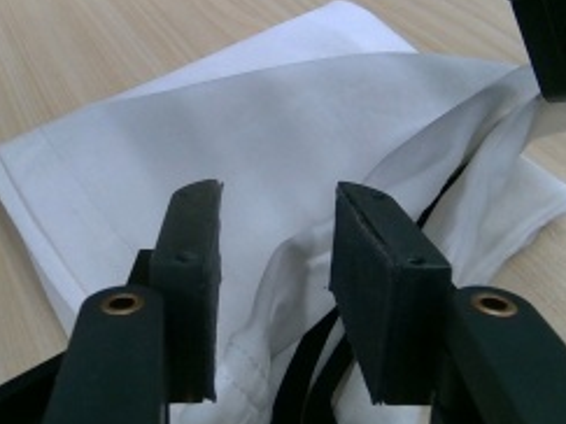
Depth check: which is nearer the camera, the spot at pixel [320, 66] or the black strap at [308, 373]? Reply in plain English.
The black strap at [308, 373], it seems.
